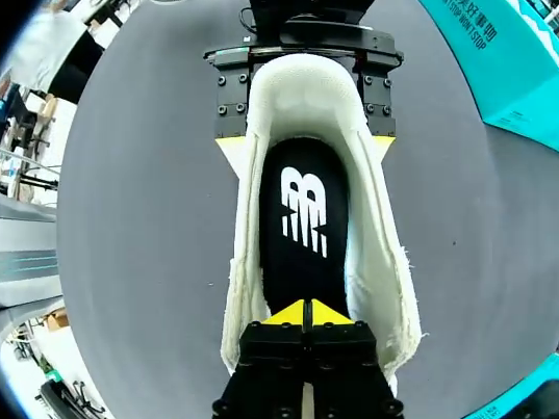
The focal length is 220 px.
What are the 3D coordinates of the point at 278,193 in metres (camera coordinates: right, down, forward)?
(-0.001, -0.010, 0.141)

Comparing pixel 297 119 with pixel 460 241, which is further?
pixel 460 241

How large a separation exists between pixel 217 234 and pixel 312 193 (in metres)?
0.094

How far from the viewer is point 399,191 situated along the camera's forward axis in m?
0.166

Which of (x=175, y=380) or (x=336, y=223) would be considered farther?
(x=175, y=380)

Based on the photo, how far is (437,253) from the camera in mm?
156

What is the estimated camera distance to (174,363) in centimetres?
18.1

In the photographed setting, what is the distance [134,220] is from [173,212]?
0.057 meters

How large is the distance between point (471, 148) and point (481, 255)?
0.377 feet

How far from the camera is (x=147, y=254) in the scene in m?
0.195

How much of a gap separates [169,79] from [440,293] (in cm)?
38.5

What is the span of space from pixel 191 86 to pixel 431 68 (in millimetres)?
281

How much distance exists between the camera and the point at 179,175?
19.6 cm

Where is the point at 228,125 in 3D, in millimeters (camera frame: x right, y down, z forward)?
(-32, -52, 125)

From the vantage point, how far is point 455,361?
13.6 centimetres

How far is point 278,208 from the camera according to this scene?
14.1 centimetres

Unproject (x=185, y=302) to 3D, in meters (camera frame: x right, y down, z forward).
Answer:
(-0.093, 0.087, 0.184)

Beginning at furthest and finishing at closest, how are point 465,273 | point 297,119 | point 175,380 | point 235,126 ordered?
1. point 175,380
2. point 465,273
3. point 235,126
4. point 297,119

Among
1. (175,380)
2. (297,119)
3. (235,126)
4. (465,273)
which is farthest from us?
(175,380)

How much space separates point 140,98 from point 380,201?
0.306m

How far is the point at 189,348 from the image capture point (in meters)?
0.179

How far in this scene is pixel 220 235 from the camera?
0.184m

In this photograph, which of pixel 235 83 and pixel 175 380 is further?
pixel 175 380
